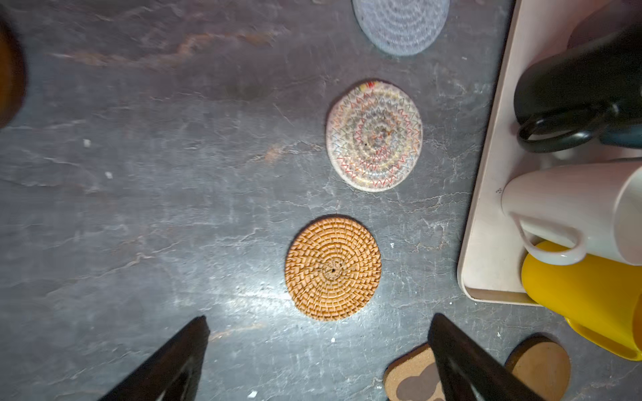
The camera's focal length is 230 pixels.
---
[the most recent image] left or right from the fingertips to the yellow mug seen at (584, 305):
right
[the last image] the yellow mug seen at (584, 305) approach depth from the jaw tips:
10 cm
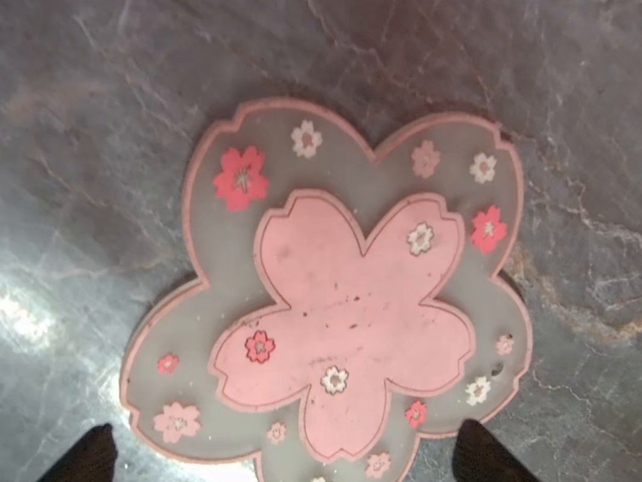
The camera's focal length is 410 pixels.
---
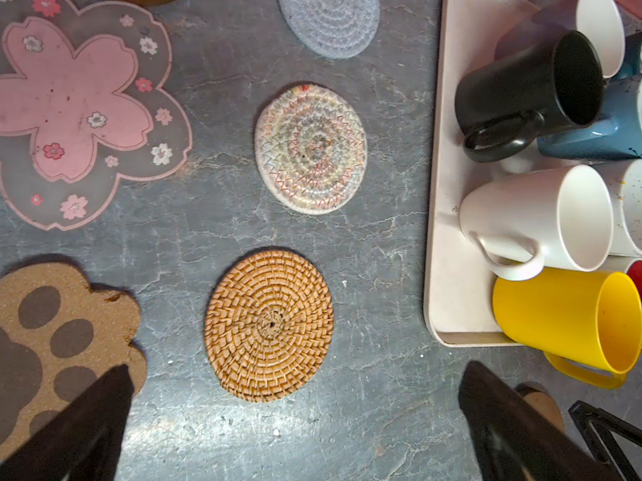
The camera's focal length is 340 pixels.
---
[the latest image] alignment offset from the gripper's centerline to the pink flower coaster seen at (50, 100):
left by 16 cm, up by 4 cm
